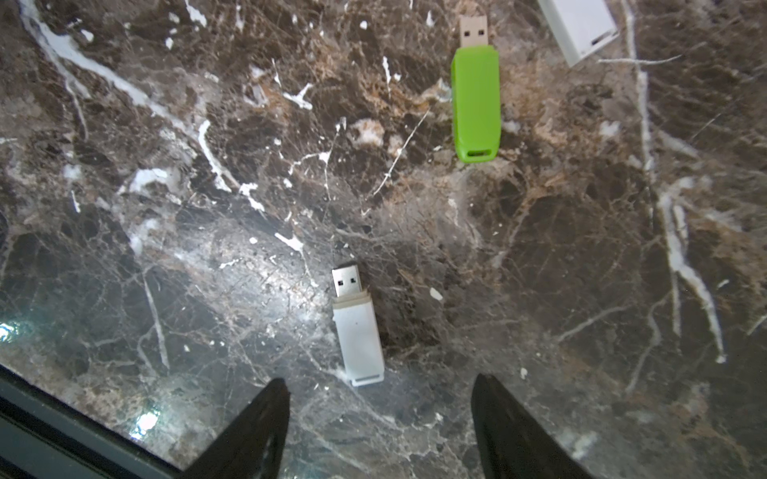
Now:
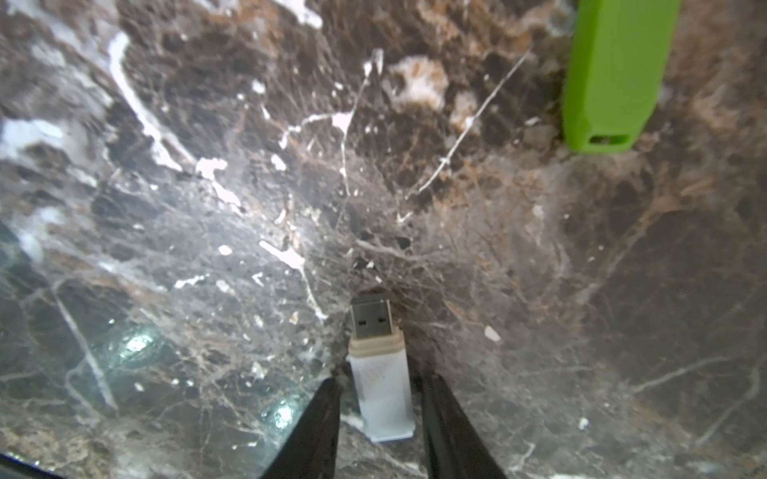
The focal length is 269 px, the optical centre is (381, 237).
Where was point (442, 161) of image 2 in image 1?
[386, 175]
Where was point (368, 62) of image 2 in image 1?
[338, 124]
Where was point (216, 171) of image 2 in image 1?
[251, 190]
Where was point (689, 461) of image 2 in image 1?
[626, 411]
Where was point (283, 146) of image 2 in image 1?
[290, 173]
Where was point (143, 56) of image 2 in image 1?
[216, 131]
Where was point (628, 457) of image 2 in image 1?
[571, 407]
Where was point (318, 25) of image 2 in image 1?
[310, 108]
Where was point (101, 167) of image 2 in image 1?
[185, 192]
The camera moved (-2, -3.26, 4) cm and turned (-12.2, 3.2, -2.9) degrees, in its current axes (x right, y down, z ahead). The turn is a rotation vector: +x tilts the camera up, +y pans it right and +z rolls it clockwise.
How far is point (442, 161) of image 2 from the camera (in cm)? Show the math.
Match in image 1: (386, 175)
Lens distortion: small
Corrected for the turn = (386, 175) rotated by (12.2, -3.2, 2.9) degrees = (376, 111)
Parallax in x = 376 - 442 = -66 px
Pixels from centre = 376 - 381 = -5 px
Depth = (focal length * move right - pixels from centre * move ahead) / parallax = (269 * (-2) - (-5) * 4) / (-66) = (-538 - (-20)) / (-66) = -518 / (-66) = 7.8 cm
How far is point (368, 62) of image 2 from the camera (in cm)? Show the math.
Match in image 1: (338, 124)
Lens distortion: small, but non-square pixels can throw off triangulation
Depth ≈ 7.0 cm
